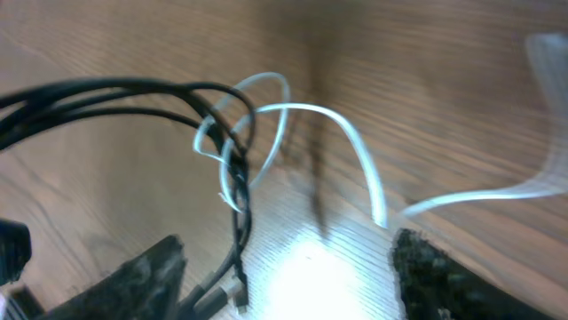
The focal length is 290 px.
> I need to know which is nearer the camera, the spot at pixel <281, 237> or the spot at pixel <434, 287>.
the spot at pixel <434, 287>
> From the camera, how far is the spot at pixel <341, 21> in cm?
26.3 cm
> In the actual world, the spot at pixel <281, 237> is how far from the spot at pixel <434, 287> in cm?
21.5 cm
> how far away is the spot at pixel <356, 148> from the camera in this shot
Answer in cm.
25.2 cm
> Estimate depth: the spot at pixel <246, 22>. Answer in cm.
31.1 cm
> Which of these two is further from the camera: the spot at pixel <255, 95>, the spot at pixel <540, 193>?
the spot at pixel <255, 95>
